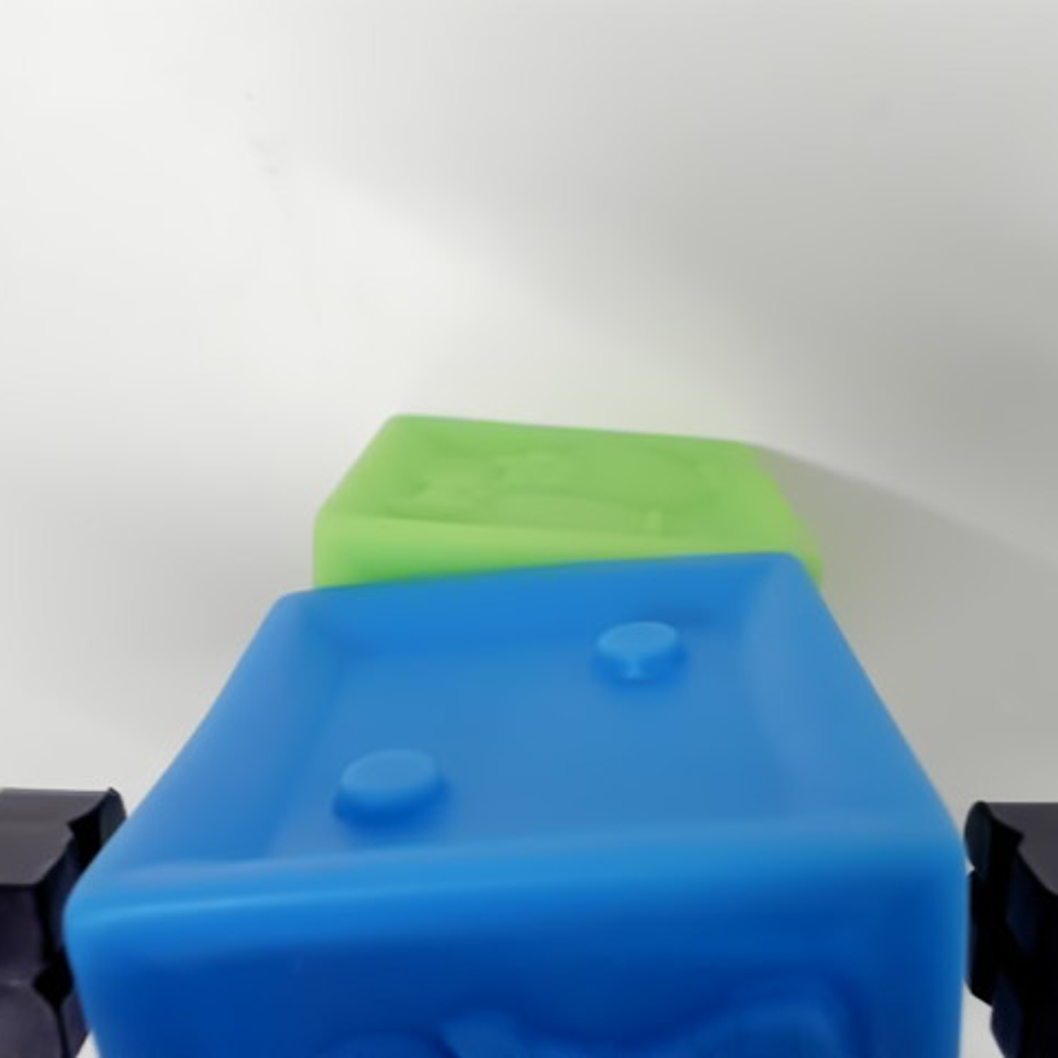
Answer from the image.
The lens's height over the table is 16.4 centimetres.
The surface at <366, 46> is 0.0 centimetres above the table.
